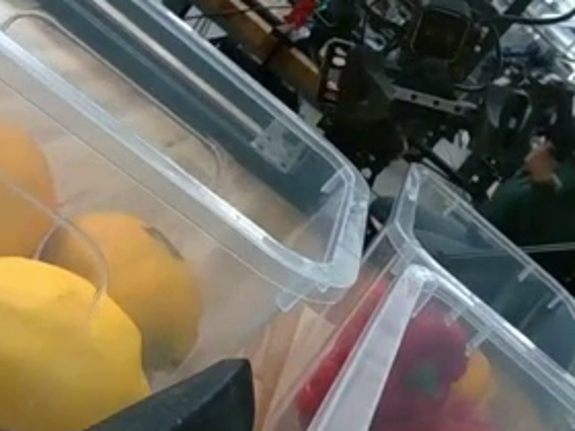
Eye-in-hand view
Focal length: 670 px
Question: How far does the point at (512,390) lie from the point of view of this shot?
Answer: Somewhere near 30.7 cm.

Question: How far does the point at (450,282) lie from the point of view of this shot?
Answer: Somewhere near 30.7 cm.

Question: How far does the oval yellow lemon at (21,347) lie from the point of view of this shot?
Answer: Somewhere near 23.9 cm.

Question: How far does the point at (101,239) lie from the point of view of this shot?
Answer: Somewhere near 21.9 cm.

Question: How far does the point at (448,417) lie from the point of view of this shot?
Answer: Somewhere near 31.8 cm.

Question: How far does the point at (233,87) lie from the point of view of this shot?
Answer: Somewhere near 37.4 cm.

